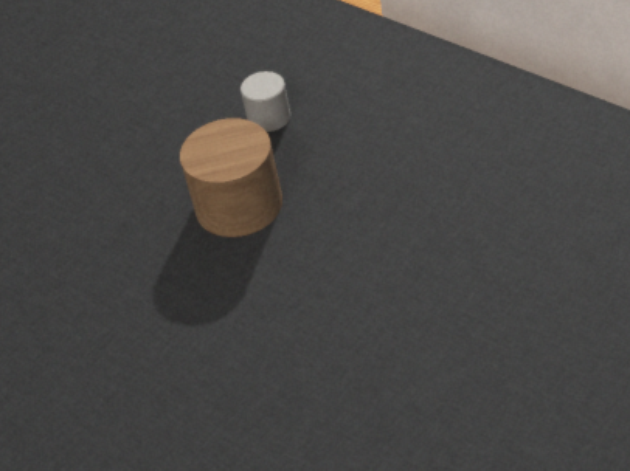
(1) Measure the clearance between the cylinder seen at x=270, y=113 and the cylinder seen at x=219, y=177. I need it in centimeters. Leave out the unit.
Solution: 3.4
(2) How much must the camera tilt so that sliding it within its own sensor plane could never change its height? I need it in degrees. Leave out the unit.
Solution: 43
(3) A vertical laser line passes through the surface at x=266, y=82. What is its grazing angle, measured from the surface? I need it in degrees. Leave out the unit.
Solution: 90
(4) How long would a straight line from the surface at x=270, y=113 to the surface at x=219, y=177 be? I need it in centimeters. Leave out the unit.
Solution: 8.7
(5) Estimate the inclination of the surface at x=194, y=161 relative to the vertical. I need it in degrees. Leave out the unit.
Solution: 90
